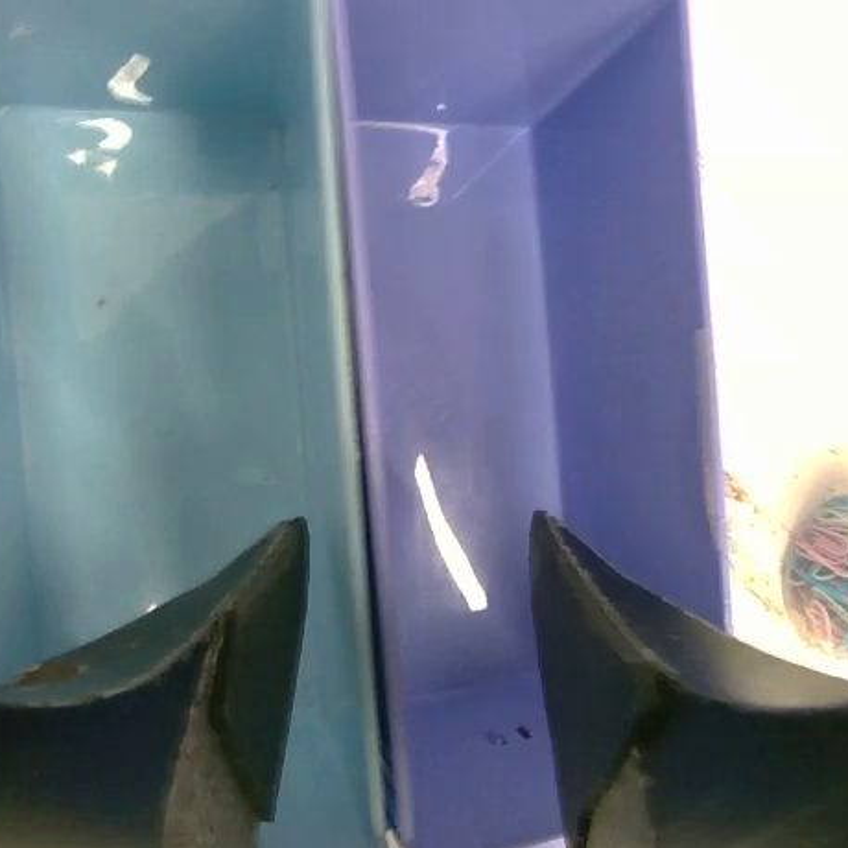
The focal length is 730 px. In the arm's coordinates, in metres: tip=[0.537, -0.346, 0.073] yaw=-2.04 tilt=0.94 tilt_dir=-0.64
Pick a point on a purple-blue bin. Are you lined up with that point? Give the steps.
Purple-blue bin: pixel (535, 367)
Spot straight below the gripper: (375, 520)
Gap right in the picture ≈ 0.047 m
Gap up in the picture ≈ 0.044 m
Picture right, in the arm's axes = (cos(yaw), sin(yaw)) = (cos(-2.04), sin(-2.04)) = (-0.452, -0.892)
Picture up, in the arm's axes = (-sin(yaw), cos(yaw)) = (0.892, -0.452)
Move = gap right * picture right + gap up * picture up = 0.047 * (-0.452, -0.892) + 0.044 * (0.892, -0.452) = (0.018, -0.062) m
Goal = tip + move = (0.537, -0.346) + (0.018, -0.062) = (0.555, -0.408) m
Distance to move = sqrt(0.018^2 + (-0.062)^2) = 0.065 m
Lined up (within 0.02 m)? 0.065 >= 0.02, so no
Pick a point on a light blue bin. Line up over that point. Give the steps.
Light blue bin: pixel (93, 185)
Spot straight below the gripper: (375, 520)
Gap right in the picture ≈ -0.072 m
Gap up in the picture ≈ 0.085 m
Picture right, in the arm's axes = (cos(yaw), sin(yaw)) = (cos(-2.04), sin(-2.04)) = (-0.452, -0.892)
Picture up, in the arm's axes = (-sin(yaw), cos(yaw)) = (0.892, -0.452)
Move = gap right * picture right + gap up * picture up = -0.072 * (-0.452, -0.892) + 0.085 * (0.892, -0.452) = (0.108, 0.026) m
Goal = tip + move = (0.537, -0.346) + (0.108, 0.026) = (0.645, -0.320) m
Distance to move = sqrt(0.108^2 + 0.026^2) = 0.111 m
Lined up before the move (within 0.02 m)? 0.111 >= 0.02, so no
